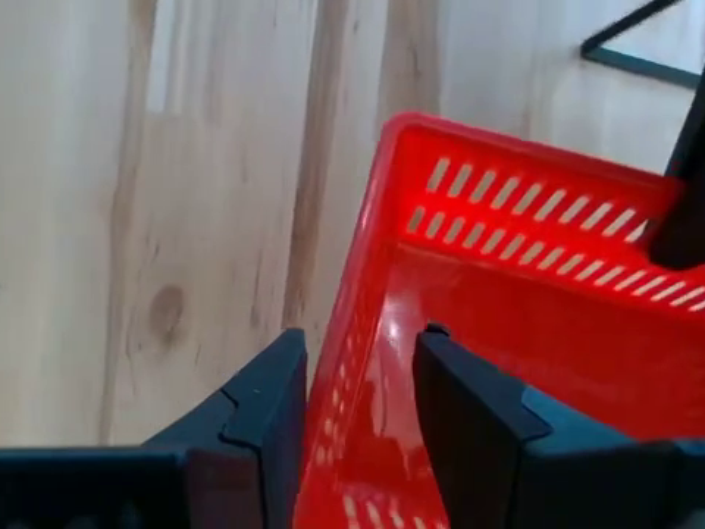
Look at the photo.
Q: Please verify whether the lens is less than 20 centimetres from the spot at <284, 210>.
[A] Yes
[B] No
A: B
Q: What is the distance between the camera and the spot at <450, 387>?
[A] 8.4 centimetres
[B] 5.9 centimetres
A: A
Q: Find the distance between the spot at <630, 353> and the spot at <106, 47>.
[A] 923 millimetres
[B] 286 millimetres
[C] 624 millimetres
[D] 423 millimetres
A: B
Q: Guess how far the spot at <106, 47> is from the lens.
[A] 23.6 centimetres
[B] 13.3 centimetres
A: A
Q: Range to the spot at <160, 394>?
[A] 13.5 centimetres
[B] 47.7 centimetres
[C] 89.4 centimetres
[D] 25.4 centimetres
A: D
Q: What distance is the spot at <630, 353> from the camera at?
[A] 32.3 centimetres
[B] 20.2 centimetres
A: B
